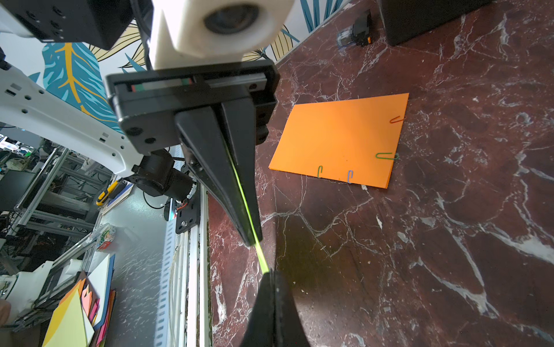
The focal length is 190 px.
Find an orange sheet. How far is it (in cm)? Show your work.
Location: (335, 134)
Edge pixels: (287, 122), (397, 141)
Size in the image = sqrt((397 - 287)^2 + (141 - 122)^2) = 112 px
Actual size ≈ 20.8 cm
Depth = focal length * actual size / size in the image = 190 * 20.8 / 112 = 35.3 cm
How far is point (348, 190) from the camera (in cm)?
28.7
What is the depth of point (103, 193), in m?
0.759
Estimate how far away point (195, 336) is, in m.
0.321
